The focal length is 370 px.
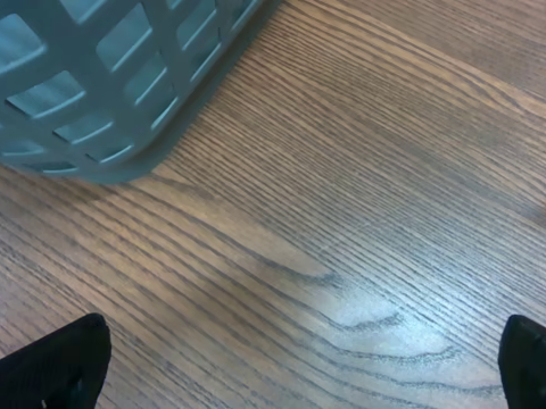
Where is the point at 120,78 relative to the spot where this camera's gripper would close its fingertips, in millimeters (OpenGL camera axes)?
(-59, 78, -38)

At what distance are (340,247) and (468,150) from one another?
0.096 meters

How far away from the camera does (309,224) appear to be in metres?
0.201

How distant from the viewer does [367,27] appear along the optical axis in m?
0.242

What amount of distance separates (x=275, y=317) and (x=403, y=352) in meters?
0.065

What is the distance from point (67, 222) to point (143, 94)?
0.335 ft

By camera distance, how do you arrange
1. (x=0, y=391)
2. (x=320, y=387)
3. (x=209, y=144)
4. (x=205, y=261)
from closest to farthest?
(x=0, y=391)
(x=320, y=387)
(x=205, y=261)
(x=209, y=144)

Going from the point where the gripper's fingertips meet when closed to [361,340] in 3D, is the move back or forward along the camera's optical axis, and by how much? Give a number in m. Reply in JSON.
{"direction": "forward", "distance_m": 0.085}

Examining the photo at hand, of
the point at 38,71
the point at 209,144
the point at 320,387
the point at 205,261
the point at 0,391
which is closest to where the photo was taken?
the point at 0,391

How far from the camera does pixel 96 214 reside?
0.211m

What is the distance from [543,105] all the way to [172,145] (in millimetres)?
227

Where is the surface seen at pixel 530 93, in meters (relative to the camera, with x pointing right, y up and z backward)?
(0.161, 0.070, -0.218)

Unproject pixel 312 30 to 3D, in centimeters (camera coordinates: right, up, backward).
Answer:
(2.6, 11.6, -24.4)

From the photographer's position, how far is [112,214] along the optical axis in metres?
0.211

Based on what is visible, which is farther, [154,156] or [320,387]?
[154,156]

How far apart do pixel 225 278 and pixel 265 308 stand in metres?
0.026

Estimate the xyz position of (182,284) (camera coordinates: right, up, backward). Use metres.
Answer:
(-0.047, -0.042, -0.196)

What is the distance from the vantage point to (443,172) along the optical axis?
0.206 meters

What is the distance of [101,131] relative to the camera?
0.479 feet

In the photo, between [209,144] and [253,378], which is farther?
[209,144]

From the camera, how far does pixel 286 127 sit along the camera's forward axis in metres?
0.221

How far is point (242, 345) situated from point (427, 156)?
14.6 cm

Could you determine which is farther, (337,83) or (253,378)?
(337,83)

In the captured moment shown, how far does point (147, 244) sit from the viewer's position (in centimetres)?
20.4

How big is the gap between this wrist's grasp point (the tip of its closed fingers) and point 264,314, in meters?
0.096

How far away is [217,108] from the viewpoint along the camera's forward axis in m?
0.228

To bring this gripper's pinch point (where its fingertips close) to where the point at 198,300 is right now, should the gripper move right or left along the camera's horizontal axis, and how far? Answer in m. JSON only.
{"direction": "left", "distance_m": 0.044}
